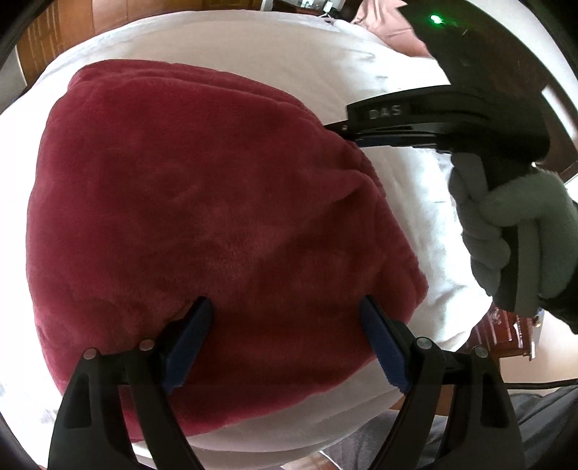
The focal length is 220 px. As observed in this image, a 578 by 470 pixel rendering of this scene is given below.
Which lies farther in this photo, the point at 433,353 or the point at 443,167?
the point at 443,167

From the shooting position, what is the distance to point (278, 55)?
11.31 inches

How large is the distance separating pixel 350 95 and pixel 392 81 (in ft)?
0.604

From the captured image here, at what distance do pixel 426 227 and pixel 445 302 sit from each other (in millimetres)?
109

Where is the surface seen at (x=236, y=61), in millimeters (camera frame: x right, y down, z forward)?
(-76, -269, 257)

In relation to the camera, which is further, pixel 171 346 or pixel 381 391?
pixel 381 391

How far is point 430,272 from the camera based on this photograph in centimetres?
23.9

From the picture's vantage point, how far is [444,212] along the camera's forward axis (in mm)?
275

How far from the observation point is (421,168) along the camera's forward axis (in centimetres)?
28.8

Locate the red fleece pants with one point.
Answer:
(217, 224)

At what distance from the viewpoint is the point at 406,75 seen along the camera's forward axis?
0.414 metres

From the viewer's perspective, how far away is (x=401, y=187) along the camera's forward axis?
26.1cm

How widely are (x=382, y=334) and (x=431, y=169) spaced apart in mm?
325

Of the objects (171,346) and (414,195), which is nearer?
(171,346)

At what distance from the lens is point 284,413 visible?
161 mm

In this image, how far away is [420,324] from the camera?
0.224 metres

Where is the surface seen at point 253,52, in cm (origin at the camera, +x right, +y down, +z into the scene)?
(-5.3, -30.6, 27.4)

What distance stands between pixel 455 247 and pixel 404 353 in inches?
11.03
